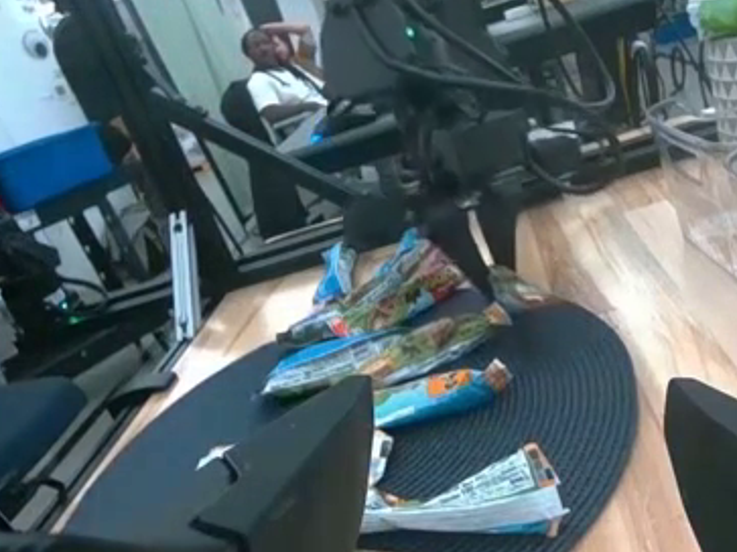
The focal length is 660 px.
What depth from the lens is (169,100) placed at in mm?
728

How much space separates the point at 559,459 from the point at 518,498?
5.7 cm

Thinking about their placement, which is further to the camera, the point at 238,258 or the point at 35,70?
the point at 35,70

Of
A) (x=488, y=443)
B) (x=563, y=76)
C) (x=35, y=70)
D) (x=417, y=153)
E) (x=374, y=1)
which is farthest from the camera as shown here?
(x=35, y=70)

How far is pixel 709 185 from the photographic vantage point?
0.425 metres

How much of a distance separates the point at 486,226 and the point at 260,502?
449 mm

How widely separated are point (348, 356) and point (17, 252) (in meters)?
0.513

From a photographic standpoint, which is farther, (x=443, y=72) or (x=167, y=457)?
(x=167, y=457)

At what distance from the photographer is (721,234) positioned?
433 mm

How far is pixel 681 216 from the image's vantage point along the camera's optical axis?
0.517 m

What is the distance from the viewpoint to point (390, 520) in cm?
31.6

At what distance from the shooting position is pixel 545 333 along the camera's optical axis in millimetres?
460

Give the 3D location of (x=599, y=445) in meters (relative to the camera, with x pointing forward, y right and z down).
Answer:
(0.334, 0.122, 0.089)

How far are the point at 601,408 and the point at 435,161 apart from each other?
206 mm

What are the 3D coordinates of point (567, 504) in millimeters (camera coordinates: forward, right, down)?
(306, 95, 110)

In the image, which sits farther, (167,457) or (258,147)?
(258,147)

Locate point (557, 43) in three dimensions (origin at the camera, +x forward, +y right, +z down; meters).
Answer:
(1.099, 0.322, -0.395)

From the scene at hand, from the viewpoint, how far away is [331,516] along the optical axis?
82 mm

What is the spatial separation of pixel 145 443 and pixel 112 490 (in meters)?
0.051

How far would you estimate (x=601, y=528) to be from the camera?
11.35 inches

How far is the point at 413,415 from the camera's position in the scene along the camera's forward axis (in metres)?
0.406

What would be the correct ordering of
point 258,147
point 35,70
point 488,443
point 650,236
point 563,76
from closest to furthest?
point 488,443, point 650,236, point 258,147, point 563,76, point 35,70

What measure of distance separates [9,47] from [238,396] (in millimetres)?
4356
